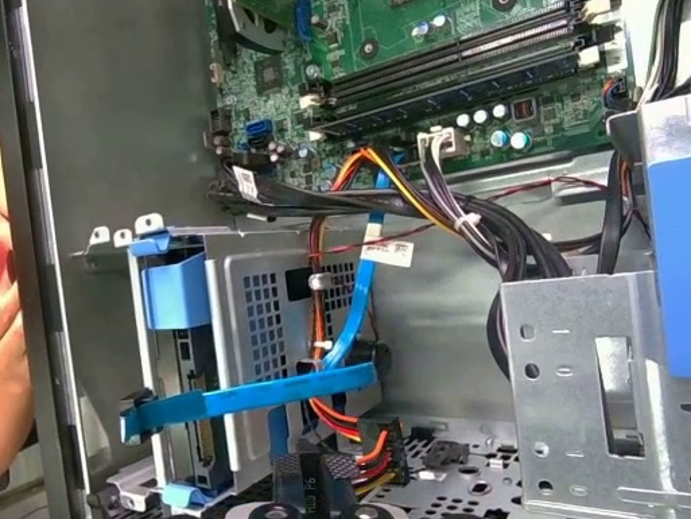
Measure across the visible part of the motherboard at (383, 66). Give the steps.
Real span ≈ 25.1 cm
Opposite edges: (210, 66), (629, 66)
Span in pixels = 629 − 210 = 419 px
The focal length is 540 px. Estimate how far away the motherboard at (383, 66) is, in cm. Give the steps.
Distance = focal length × real span / span in pixels = 540 × 25.1 / 419 = 32.3 cm
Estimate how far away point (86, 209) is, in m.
0.272
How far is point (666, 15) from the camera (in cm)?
22.7
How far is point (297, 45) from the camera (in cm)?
33.6
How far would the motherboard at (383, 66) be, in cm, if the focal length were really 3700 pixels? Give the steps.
Distance = focal length × real span / span in pixels = 3700 × 25.1 / 419 = 221.6 cm
